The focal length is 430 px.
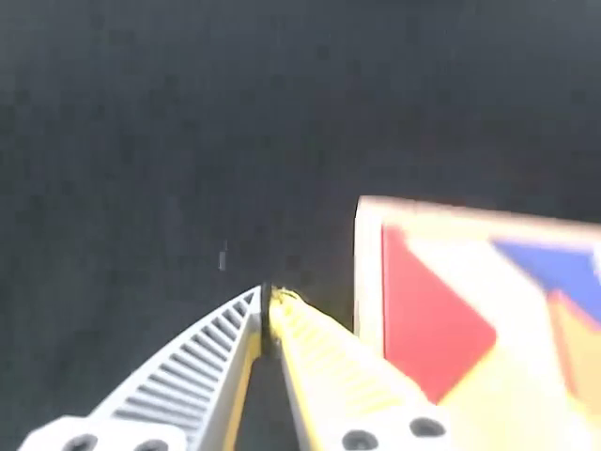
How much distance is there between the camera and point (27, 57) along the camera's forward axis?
23.6 cm

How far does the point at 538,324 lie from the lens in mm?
177

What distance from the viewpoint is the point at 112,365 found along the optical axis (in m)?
0.159

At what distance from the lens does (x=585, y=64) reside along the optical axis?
264 mm

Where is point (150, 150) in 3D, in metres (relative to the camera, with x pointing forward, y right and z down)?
(0.210, -0.069, -0.034)

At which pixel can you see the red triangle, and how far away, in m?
(423,315), 0.171 m

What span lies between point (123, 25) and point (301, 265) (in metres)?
0.184

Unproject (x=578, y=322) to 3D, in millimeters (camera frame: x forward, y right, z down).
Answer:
(178, 120, 43)

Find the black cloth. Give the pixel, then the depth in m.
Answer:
(142,141), 0.212 m

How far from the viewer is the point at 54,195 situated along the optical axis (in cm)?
19.3

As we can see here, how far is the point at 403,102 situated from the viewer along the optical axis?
0.239 metres

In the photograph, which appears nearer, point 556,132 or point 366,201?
point 366,201

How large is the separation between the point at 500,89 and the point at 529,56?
0.039 metres

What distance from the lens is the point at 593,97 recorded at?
24.9cm

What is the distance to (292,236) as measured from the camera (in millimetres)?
192

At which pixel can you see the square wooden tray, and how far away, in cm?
(366, 283), 17.7 cm

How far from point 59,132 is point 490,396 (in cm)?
22.3

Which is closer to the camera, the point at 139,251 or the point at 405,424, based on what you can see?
the point at 405,424

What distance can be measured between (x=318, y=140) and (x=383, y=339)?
0.347 feet

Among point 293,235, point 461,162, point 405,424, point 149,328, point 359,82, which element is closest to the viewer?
point 405,424
